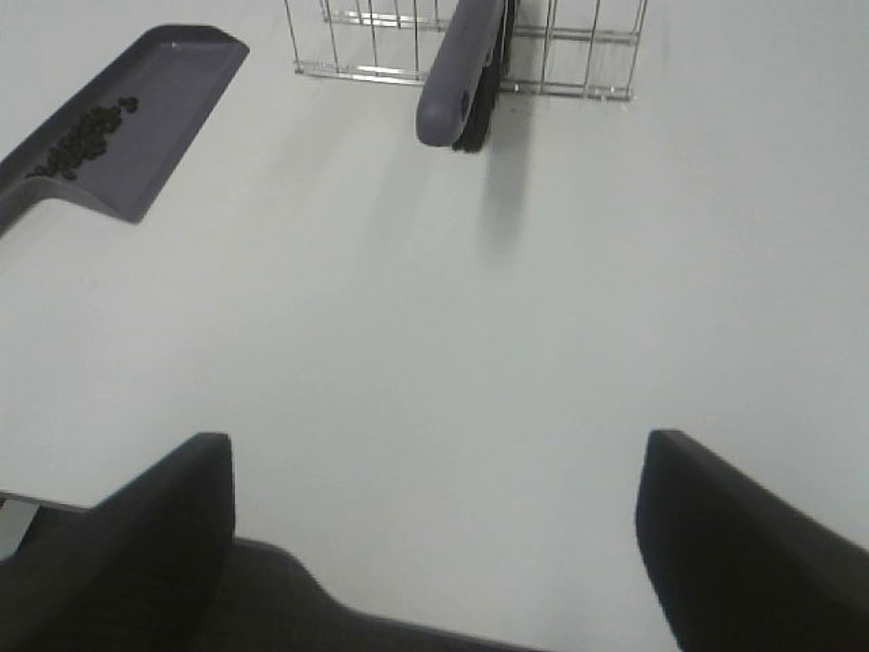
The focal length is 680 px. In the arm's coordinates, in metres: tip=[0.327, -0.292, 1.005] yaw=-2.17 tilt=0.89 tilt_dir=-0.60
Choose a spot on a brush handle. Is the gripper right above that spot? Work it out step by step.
Brush handle: pixel (471, 34)
Where the gripper would land: (418, 627)
Offset right in the image ≈ 0.028 m
Offset up in the image ≈ 0.318 m
Image right, in the arm's axes = (cos(yaw), sin(yaw)) = (cos(-2.17), sin(-2.17)) = (-0.564, -0.826)
Image up, in the arm's axes = (-sin(yaw), cos(yaw)) = (0.826, -0.564)
Move = offset right × image right + offset up × image up = 0.028 × (-0.564, -0.826) + 0.318 × (0.826, -0.564) = (0.247, -0.202) m
Target = tip + move = (0.327, -0.292) + (0.247, -0.202) = (0.574, -0.494) m
Distance to move = √(0.247² + (-0.202)²) = 0.319 m
Lined up (within 0.02 m)? 0.319 ≥ 0.02, so no
